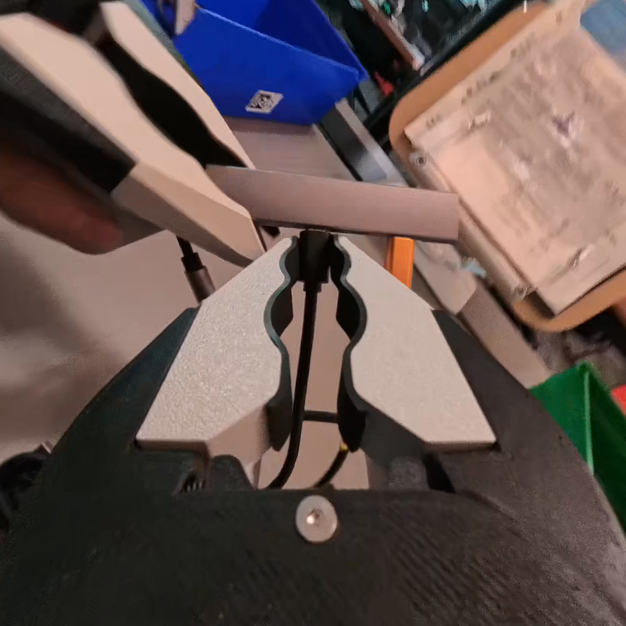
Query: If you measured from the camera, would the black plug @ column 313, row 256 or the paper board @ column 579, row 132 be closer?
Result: The black plug
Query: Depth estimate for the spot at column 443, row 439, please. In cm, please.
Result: 6.7 centimetres
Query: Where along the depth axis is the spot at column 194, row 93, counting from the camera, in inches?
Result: 5.1 inches
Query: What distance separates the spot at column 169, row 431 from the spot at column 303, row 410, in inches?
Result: 3.1 inches
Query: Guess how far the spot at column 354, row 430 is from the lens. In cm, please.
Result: 7.8 centimetres
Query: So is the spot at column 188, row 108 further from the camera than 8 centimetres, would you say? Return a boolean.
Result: True
